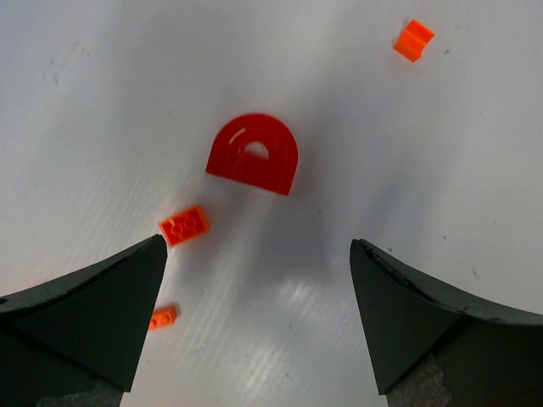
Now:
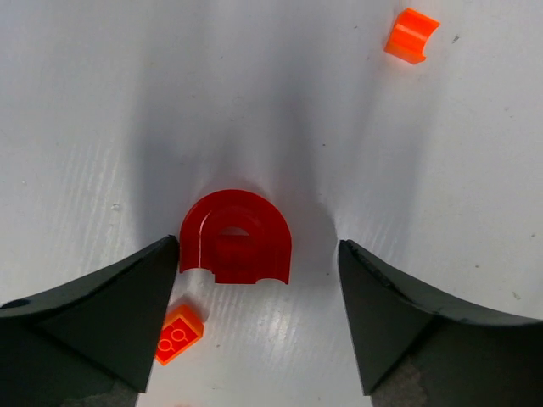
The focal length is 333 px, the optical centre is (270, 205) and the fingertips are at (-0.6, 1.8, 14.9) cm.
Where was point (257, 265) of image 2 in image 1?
[266, 176]
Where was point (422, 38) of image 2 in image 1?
[422, 43]
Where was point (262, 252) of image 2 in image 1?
[273, 167]
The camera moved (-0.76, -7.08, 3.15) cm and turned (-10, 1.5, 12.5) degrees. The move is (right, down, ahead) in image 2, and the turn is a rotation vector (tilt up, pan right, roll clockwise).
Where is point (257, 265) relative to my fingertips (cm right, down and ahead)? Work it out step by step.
Match in image 1: (266, 176)
Lens distortion: small
With the camera's turn undone = (266, 176) rotated by (10, -1.5, -12.5) degrees = (244, 119)
Disparity in y = 119 - 265 = -146 px
Pixels from centre = 119 - 205 = -86 px
Depth = (focal length * move down - pixels from centre * move ahead) / disparity = (333 * (-7.08) - (-86) * 3.15) / (-146) = (-2357.64 - (-270.9)) / (-146) = -2086.74 / (-146) = 14.3 cm
Right of the camera = (x - centre x) * depth / focal length = (257 - 270) * 14.3 / 333 = -0.6 cm
Down from the camera = (y - centre y) * depth / focal length = (265 - 205) * 14.3 / 333 = 2.6 cm
Offset = (right, down, depth) - fingertips = (-0.6, 2.6, 14.3) - (-0.6, 1.8, 14.9) = (0.0, 0.8, -0.6) cm
Between the fingers? yes
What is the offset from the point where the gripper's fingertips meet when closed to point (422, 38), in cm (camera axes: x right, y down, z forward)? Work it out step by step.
Match in image 1: (422, 43)
Lens distortion: small
With the camera's turn undone = (422, 43) rotated by (10, -1.5, -12.5) degrees = (380, -67)
Disparity in y = -67 - 38 = -105 px
Pixels from centre = -67 - 205 = -272 px
Depth = (focal length * move down - pixels from centre * move ahead) / disparity = (333 * (-7.08) - (-272) * 3.15) / (-105) = (-2357.64 - (-856.8)) / (-105) = -1500.84 / (-105) = 14.3 cm
Right of the camera = (x - centre x) * depth / focal length = (422 - 270) * 14.3 / 333 = 6.5 cm
Down from the camera = (y - centre y) * depth / focal length = (38 - 205) * 14.3 / 333 = -7.2 cm
Offset = (right, down, depth) - fingertips = (6.5, -7.2, 14.3) - (-0.6, 1.8, 14.9) = (7.1, -9.0, -0.6) cm
Between the fingers? no
